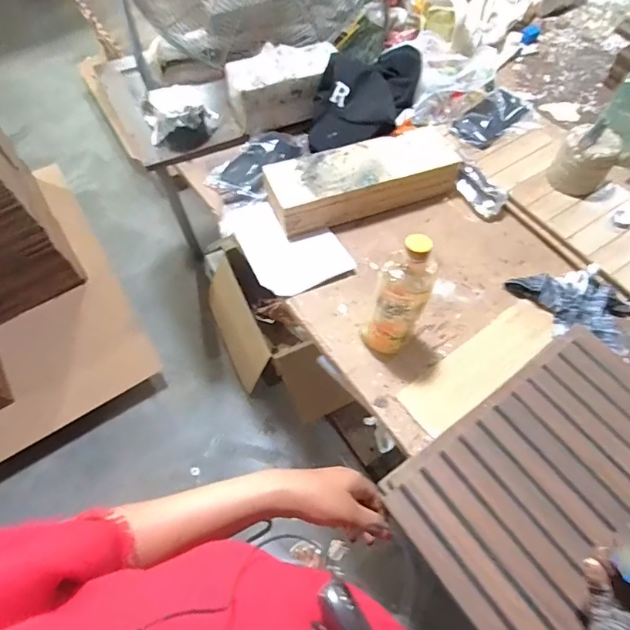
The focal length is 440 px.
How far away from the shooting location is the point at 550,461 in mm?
521

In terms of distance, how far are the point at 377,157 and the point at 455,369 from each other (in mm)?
399

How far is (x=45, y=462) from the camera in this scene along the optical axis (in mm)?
1479

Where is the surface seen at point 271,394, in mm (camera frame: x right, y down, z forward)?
(-149, 273, 1499)

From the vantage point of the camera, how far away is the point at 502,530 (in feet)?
1.574

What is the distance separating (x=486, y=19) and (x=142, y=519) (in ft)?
3.971

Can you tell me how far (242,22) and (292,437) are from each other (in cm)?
118.7

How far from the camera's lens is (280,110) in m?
0.871

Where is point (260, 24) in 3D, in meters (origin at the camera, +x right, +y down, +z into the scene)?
(-0.132, -0.706, 1.067)

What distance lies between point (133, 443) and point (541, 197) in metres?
1.411

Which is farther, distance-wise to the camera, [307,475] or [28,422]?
[28,422]

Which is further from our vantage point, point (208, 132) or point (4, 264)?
point (4, 264)

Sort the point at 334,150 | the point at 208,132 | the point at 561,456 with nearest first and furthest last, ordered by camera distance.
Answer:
the point at 561,456, the point at 334,150, the point at 208,132

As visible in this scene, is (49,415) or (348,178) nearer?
(348,178)

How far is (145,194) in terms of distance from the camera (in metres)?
2.224

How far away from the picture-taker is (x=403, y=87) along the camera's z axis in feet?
2.878

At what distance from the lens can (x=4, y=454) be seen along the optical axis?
1480mm

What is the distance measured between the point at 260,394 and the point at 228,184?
857 mm

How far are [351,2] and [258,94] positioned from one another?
428 mm

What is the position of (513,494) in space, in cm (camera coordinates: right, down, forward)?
(22.7, 20.5, 50.0)

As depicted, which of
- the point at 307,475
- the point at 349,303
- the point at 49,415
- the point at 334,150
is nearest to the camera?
the point at 307,475

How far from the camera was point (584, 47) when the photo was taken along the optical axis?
3.566ft

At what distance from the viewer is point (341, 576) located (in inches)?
48.85
